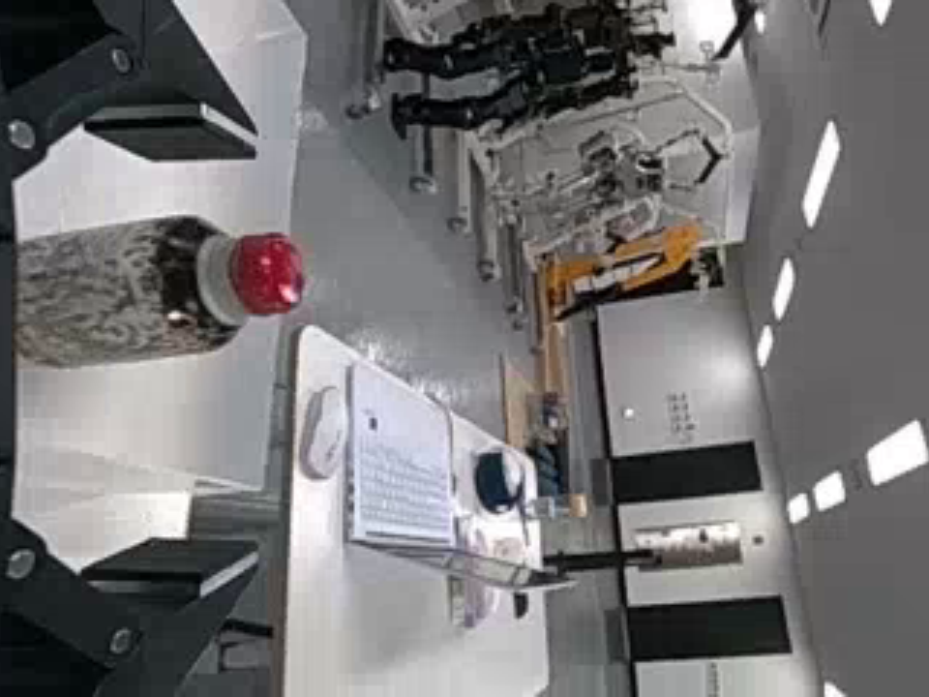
Could you tell me whether the red cap seen at (265, 259) would fit into a gap 1.3 centimeters wide?
no

How far back from the lens is the bottle seen at (137, 291) (cm)?
27 centimeters

How far is the red cap seen at (265, 259) to the bottle seen at (137, 291) (cm)?
5 centimeters

